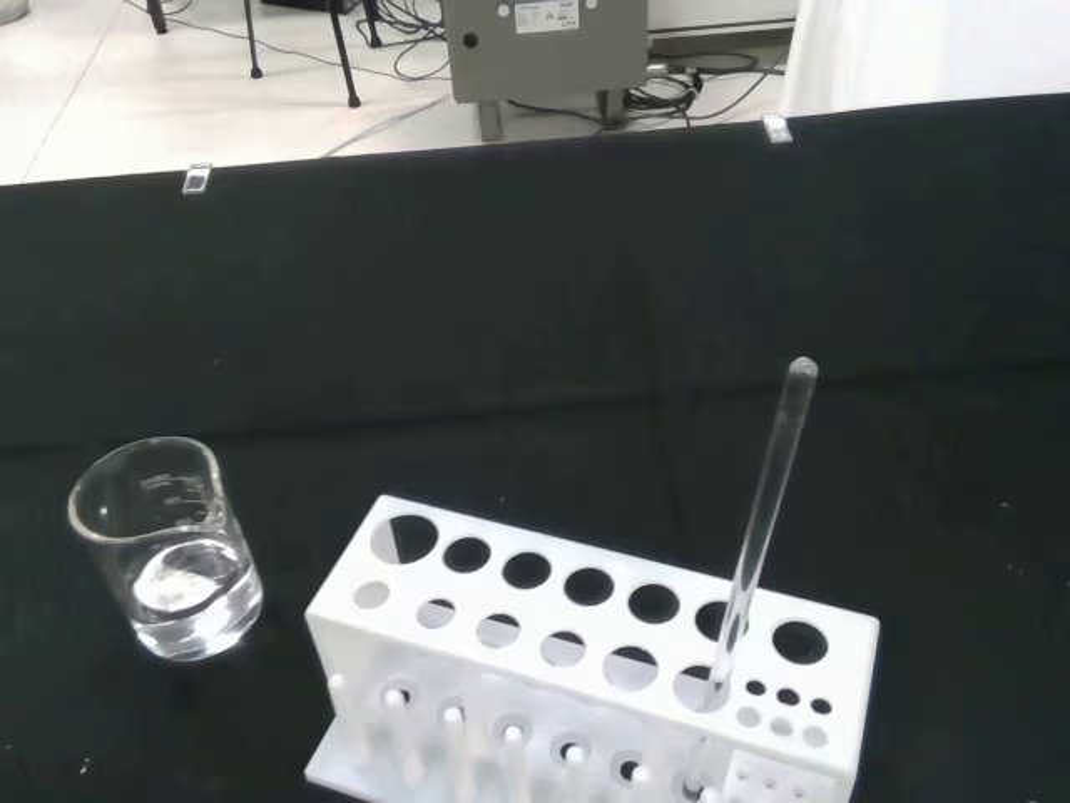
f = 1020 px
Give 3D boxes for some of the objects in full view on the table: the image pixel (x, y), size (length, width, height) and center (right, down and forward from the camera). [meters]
1. glass beaker: [156, 517], [0.065, 0.065, 0.096], [-0.178, 0.076, 0.512] m

